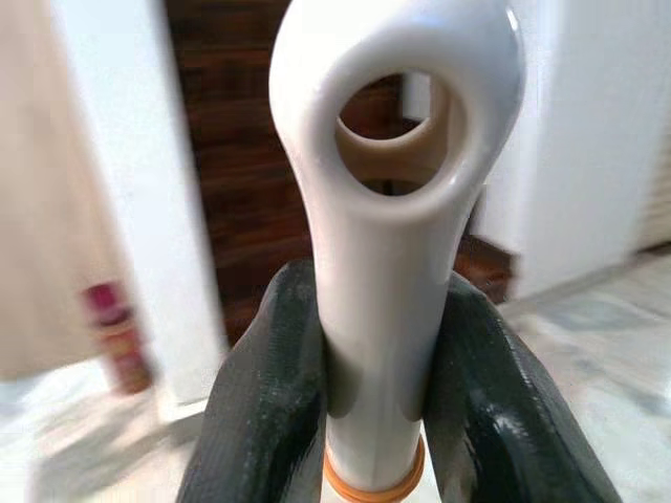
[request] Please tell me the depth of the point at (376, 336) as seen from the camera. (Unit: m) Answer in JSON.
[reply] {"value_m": 0.064}
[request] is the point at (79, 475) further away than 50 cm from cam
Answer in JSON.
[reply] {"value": true}
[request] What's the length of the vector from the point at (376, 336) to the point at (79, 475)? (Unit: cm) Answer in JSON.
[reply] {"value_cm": 116.7}
